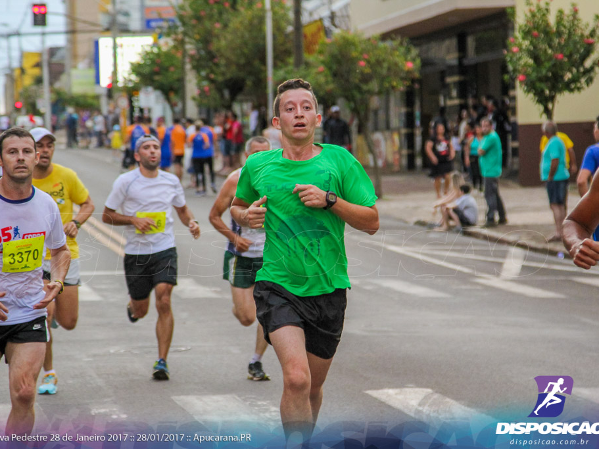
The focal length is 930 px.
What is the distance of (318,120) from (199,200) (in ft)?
64.2

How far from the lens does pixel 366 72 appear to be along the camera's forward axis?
76.3 feet

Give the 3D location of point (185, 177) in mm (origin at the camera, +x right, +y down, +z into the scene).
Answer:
(-3991, -1628, 32414)

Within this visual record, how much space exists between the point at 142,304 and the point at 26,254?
119 inches

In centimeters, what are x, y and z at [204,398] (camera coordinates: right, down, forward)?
(-71, 130, 697)

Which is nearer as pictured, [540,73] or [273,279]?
[273,279]

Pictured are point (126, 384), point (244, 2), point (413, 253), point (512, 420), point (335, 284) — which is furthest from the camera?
point (244, 2)

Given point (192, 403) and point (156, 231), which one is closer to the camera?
point (192, 403)

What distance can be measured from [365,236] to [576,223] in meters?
12.8

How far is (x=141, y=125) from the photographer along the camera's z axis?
24.9m

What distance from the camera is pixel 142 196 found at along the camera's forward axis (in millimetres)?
8215

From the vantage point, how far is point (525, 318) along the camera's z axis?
1004 centimetres

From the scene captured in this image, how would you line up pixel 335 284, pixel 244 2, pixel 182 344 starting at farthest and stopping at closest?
pixel 244 2
pixel 182 344
pixel 335 284

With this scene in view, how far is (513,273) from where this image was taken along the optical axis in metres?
14.0

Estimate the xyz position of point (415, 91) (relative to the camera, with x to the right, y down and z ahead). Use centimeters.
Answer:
(422, -487, 3403)

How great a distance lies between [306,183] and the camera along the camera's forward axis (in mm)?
4884

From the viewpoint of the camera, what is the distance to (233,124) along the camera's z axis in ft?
104

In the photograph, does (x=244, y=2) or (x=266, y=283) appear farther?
(x=244, y=2)

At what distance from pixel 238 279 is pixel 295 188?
3254mm

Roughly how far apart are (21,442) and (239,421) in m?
1.59

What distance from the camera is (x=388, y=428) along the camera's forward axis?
6040mm

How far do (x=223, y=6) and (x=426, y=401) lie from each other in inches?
1311

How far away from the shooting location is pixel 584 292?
11.7m
